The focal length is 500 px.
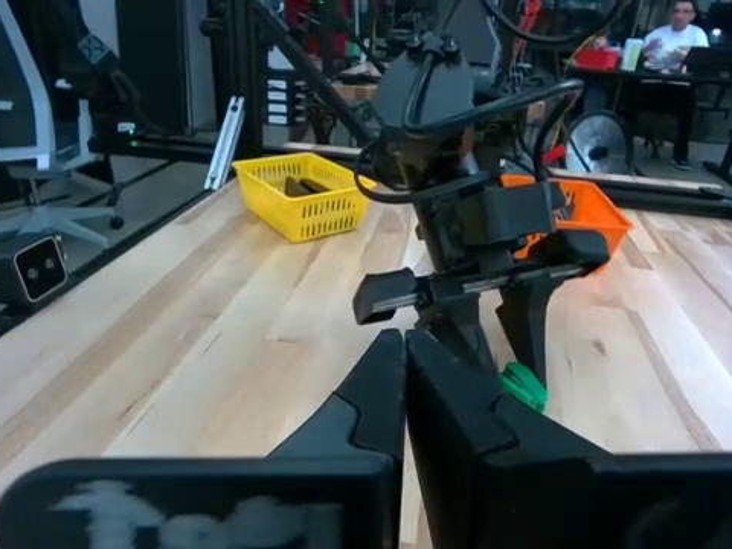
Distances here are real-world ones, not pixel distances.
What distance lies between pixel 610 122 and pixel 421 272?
3489mm

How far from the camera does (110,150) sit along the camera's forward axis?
81.8 cm

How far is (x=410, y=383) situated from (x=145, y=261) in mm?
454

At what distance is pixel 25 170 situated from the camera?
6.814 feet

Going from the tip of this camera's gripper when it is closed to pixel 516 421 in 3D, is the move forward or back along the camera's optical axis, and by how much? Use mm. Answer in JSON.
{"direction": "back", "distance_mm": 42}

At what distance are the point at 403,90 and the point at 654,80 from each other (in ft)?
12.234

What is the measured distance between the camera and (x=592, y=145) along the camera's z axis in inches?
136.34

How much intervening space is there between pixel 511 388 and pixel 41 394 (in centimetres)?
30.3

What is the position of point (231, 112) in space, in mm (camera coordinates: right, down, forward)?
(-197, -237, 722)

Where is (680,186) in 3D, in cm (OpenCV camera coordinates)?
(48.0, -13.4, 74.7)

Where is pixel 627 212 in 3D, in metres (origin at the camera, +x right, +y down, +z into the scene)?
(0.362, -0.085, 0.681)

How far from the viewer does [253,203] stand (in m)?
0.583

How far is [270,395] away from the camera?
0.326 metres

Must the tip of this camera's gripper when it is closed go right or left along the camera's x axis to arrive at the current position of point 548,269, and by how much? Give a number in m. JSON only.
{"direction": "right", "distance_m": 0.105}

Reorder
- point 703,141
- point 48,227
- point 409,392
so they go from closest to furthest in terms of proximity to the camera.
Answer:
point 409,392
point 48,227
point 703,141

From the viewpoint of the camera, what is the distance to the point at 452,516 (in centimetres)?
7.5

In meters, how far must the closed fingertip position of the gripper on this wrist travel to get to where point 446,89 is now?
0.212

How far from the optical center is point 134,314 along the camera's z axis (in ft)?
1.308

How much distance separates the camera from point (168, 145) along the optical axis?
2.661 feet

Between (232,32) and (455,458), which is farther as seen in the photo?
(232,32)

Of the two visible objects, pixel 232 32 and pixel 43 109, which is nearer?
pixel 232 32

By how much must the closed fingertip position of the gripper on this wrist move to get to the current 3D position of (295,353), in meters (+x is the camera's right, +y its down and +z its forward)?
(-0.063, 0.040, 0.258)

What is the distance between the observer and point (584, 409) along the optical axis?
1.076 ft

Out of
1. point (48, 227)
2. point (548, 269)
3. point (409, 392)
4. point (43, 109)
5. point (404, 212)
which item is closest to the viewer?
point (409, 392)

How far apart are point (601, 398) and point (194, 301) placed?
1.068ft

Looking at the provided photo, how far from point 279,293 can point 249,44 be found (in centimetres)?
44.2

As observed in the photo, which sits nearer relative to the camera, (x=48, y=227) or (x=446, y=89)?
(x=446, y=89)
